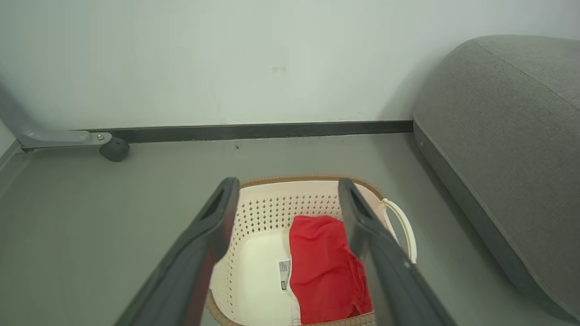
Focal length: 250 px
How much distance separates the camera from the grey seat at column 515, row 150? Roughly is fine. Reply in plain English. The range from the camera to the grey seat at column 515, row 150 is 0.42 m.
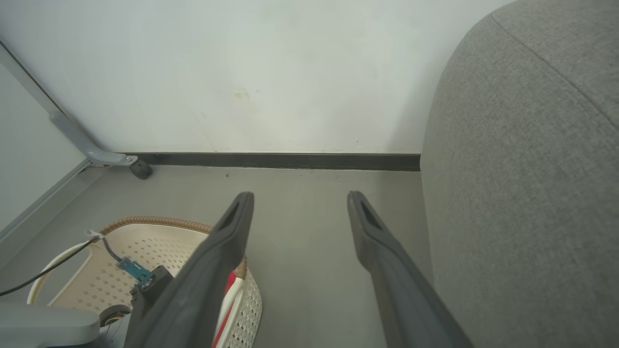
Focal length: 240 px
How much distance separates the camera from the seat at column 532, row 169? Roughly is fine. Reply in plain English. The range from the camera to the seat at column 532, row 169 is 0.12 m.
